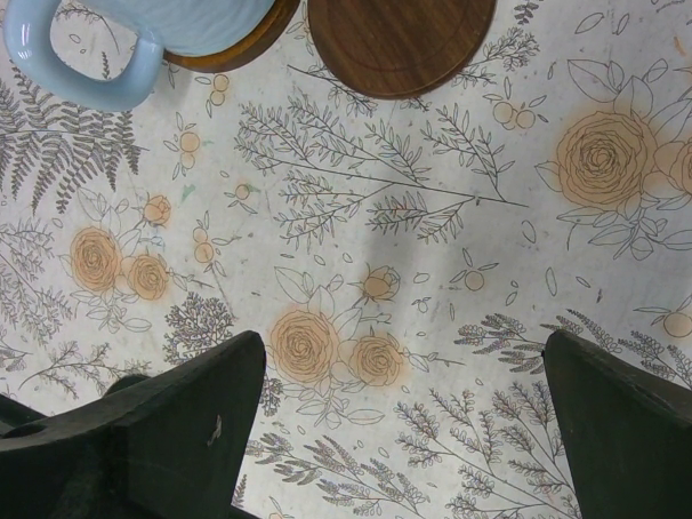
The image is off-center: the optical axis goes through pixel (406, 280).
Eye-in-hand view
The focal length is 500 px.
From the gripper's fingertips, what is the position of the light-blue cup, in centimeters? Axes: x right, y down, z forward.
(-9.6, -13.0, 6.8)
